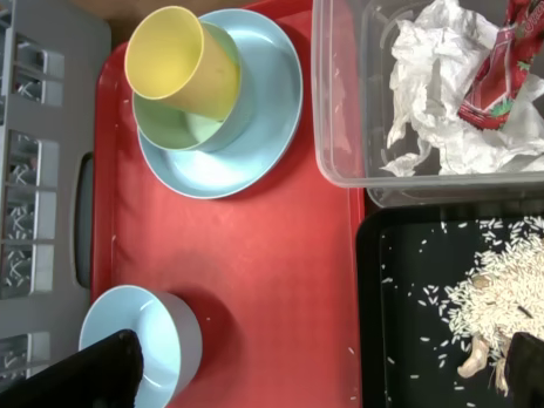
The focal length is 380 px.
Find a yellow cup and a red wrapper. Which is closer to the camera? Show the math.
Yellow cup: pixel (183, 65), depth ≈ 31.3 cm
Red wrapper: pixel (503, 69), depth ≈ 25.0 cm
Comparison: 25.0 < 31.3
Answer: red wrapper
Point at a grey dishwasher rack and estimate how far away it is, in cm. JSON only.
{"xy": [22, 142], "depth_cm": 35.7}
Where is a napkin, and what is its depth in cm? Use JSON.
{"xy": [444, 93], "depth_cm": 26.4}
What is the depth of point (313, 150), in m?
0.341
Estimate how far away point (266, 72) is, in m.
0.363
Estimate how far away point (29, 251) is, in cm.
35.7
